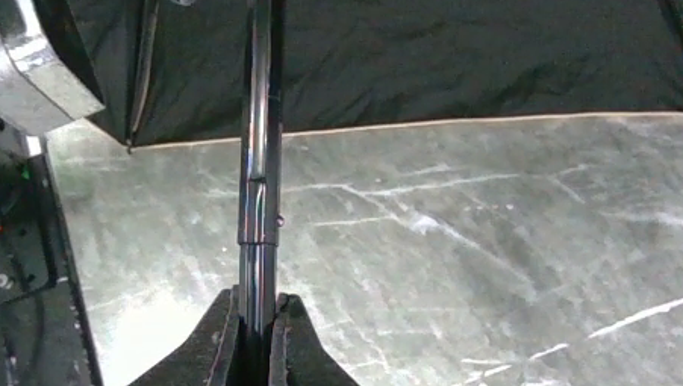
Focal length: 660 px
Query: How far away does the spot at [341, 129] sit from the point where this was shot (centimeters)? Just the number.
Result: 51.3
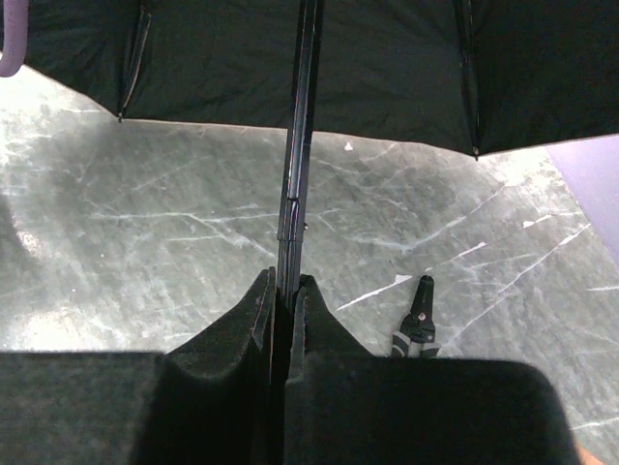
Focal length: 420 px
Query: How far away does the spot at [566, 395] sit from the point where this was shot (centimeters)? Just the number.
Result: 48.6
